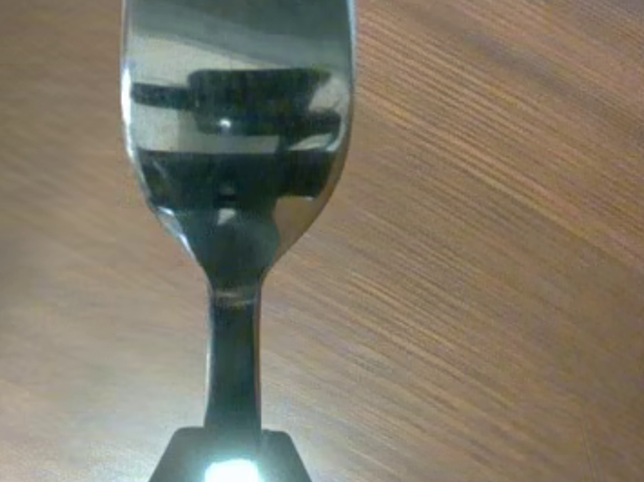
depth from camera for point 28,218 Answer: About 216 mm from the camera.
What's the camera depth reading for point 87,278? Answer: About 223 mm from the camera.
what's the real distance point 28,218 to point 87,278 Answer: roughly 33 mm
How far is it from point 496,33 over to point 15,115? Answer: About 193 mm, straight-line.
